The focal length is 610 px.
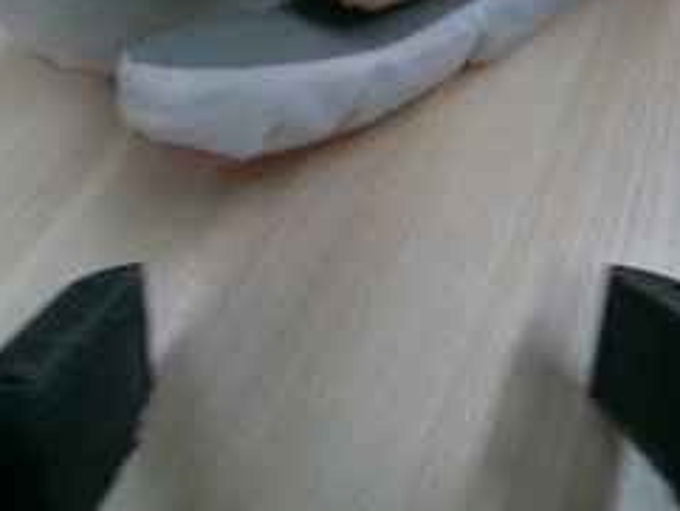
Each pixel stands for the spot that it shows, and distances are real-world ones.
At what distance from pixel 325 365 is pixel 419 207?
37mm

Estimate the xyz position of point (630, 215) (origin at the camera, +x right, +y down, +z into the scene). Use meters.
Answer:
(0.058, -0.008, 0.124)

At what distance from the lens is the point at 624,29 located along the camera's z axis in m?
0.146

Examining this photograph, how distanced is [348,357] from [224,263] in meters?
0.030

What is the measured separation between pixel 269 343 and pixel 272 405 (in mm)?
11

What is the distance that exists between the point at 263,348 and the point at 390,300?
25 millimetres

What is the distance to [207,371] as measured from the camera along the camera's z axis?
10.8 centimetres

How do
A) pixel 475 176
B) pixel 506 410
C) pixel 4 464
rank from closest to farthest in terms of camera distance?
pixel 4 464
pixel 506 410
pixel 475 176

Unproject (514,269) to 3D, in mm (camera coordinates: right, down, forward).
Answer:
(33, 3, 118)

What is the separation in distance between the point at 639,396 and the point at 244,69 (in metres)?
0.076

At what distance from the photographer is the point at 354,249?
0.119m

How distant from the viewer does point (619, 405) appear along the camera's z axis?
0.087 m

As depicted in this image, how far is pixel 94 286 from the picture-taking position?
8.2 centimetres

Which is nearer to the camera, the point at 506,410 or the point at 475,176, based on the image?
the point at 506,410

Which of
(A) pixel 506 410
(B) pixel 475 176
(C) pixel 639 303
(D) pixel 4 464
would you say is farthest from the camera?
(B) pixel 475 176

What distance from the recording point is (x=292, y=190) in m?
0.124

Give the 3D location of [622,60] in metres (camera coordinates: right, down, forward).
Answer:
(0.064, -0.044, 0.142)

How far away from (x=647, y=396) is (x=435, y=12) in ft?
0.254

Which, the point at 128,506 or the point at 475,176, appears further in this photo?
the point at 475,176

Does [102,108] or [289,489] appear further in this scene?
[102,108]

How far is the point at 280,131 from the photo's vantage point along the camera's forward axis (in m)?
0.107

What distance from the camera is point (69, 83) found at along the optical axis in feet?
0.444

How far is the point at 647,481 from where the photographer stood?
0.334 ft
